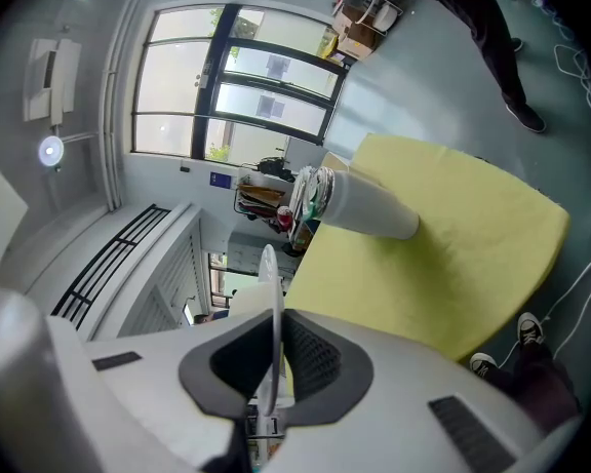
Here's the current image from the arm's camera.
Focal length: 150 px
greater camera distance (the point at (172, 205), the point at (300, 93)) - the point at (172, 205)
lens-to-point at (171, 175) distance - 2.63 metres
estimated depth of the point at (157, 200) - 2.83 metres
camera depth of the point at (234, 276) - 4.79 metres
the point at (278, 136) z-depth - 2.79 metres
